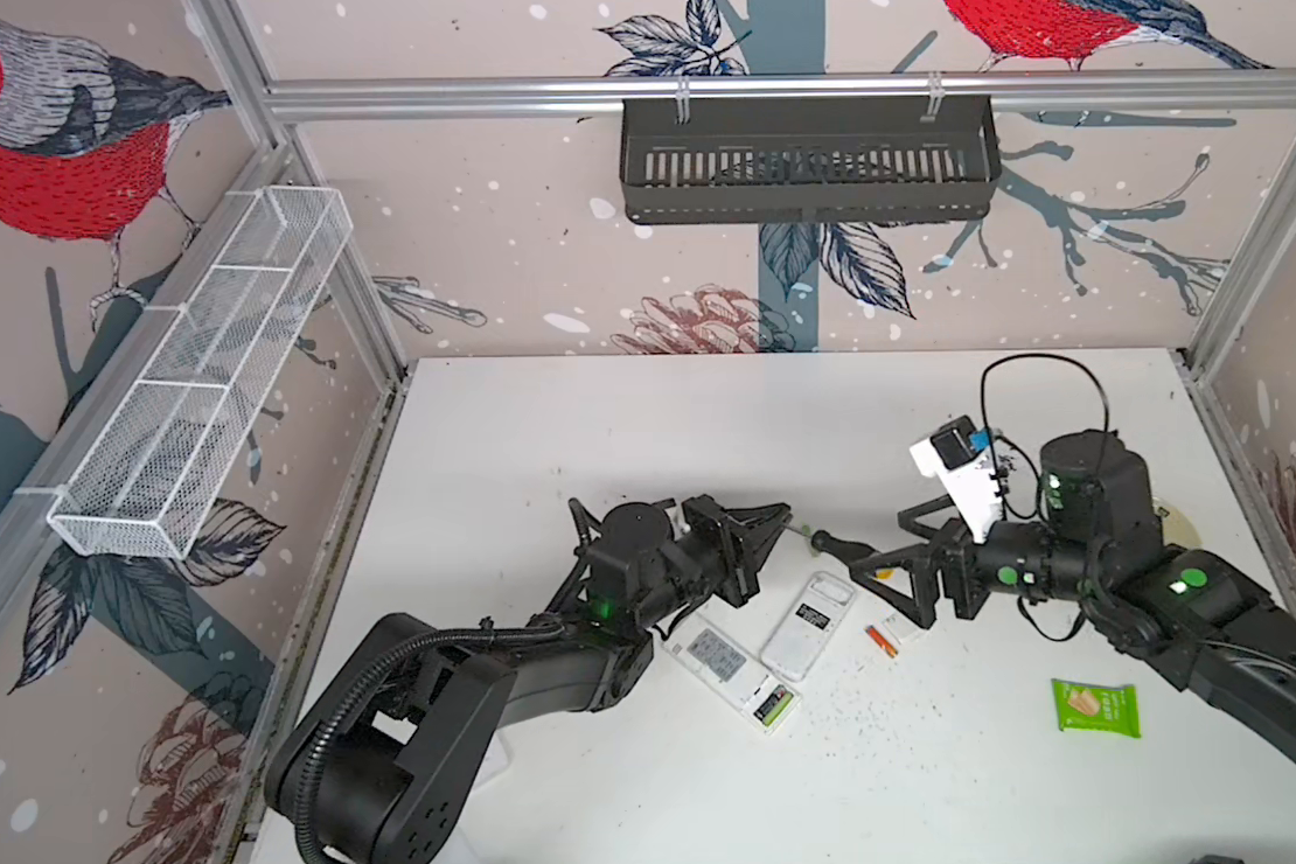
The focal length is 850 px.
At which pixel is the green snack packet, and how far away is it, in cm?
(1080, 708), 89.0 cm
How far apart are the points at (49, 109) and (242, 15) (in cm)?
25.6
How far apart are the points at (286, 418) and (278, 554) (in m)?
0.161
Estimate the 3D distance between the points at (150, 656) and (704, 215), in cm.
69.0
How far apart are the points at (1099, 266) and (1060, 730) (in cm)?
62.1
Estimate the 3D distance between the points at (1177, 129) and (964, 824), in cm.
81.4
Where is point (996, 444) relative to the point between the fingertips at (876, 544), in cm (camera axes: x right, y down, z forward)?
7.7, -8.8, -9.5
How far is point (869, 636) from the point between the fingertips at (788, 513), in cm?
19.6
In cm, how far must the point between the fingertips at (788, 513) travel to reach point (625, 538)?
21.3
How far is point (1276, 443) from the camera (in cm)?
109.6
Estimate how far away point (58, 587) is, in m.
0.694
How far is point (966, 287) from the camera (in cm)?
119.0
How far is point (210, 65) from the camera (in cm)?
88.6
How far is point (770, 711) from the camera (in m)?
0.889
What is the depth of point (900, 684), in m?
0.919
